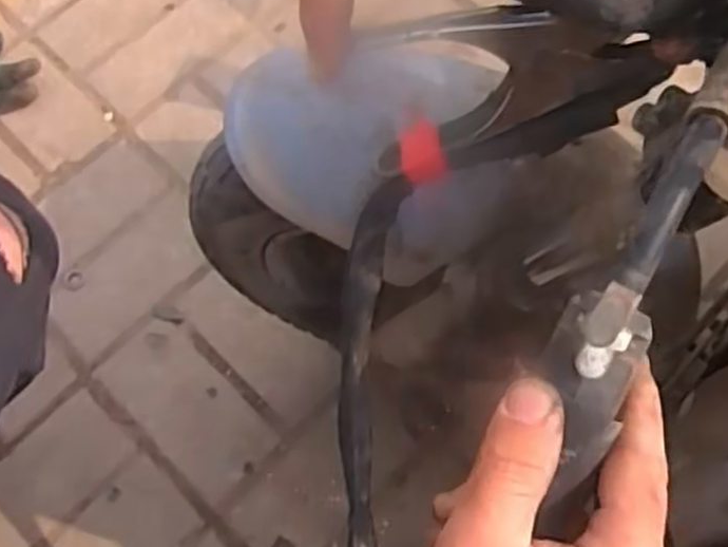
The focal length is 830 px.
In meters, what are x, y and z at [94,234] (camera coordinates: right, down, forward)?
(-0.292, -0.043, 0.917)

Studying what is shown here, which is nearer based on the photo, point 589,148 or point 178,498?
point 589,148

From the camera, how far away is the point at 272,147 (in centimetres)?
47.1

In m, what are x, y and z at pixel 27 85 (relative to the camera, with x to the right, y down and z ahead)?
(-0.381, -0.215, 0.953)

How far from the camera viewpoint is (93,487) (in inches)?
31.76

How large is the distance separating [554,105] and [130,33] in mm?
774

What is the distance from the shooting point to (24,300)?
0.514 metres

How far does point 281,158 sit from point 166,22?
617mm

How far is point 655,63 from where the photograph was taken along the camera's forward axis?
1.087 feet

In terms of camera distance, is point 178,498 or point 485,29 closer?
point 485,29

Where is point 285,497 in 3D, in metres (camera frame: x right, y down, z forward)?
(-0.072, 0.207, 0.787)

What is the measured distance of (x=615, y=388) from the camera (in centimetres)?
26.6

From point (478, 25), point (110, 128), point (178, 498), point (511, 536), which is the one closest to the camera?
point (511, 536)

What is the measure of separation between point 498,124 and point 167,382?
1.860 ft

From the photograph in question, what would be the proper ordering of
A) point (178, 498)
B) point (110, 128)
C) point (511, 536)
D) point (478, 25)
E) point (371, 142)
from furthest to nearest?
point (110, 128) → point (178, 498) → point (371, 142) → point (478, 25) → point (511, 536)

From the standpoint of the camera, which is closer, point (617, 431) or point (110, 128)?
point (617, 431)

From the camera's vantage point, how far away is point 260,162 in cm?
47.6

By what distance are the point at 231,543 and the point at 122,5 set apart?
2.126 ft

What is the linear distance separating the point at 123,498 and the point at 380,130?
51.4 cm

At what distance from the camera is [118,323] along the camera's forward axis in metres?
0.866

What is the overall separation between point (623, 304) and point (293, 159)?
25.3 centimetres

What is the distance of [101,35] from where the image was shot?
1003 millimetres

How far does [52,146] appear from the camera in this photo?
0.951 metres
